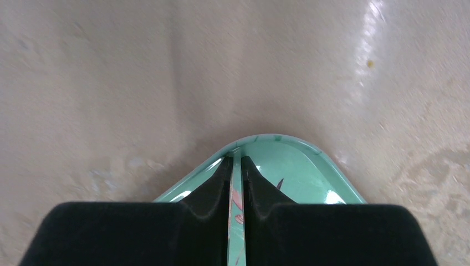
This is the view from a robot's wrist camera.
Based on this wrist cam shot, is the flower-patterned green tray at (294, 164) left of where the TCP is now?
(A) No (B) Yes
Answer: A
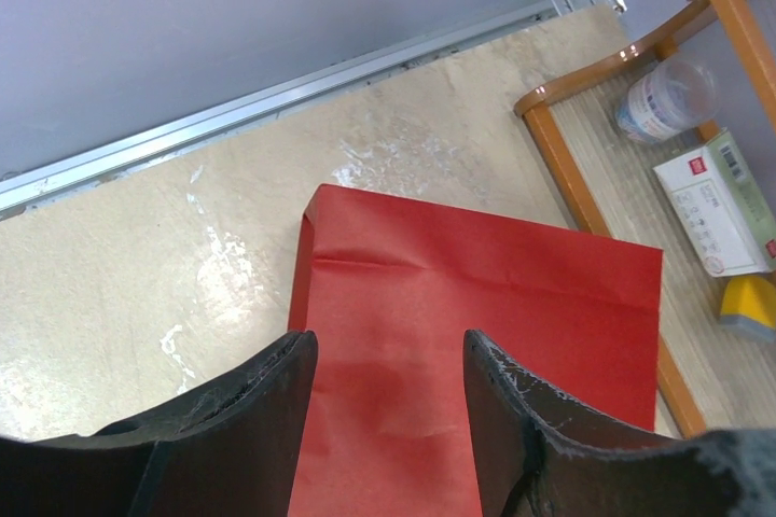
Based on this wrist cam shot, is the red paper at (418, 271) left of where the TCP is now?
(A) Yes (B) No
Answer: B
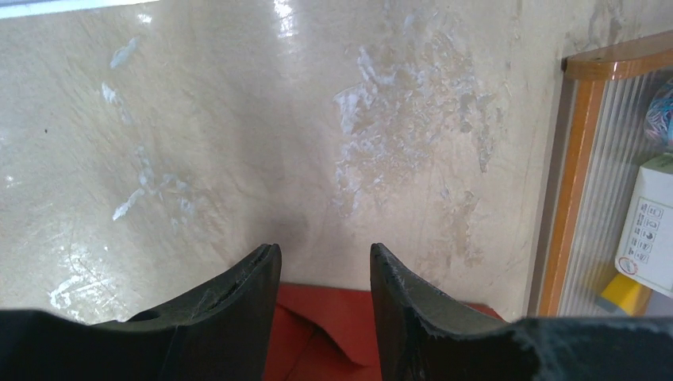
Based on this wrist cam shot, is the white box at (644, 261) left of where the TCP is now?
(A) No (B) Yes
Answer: A
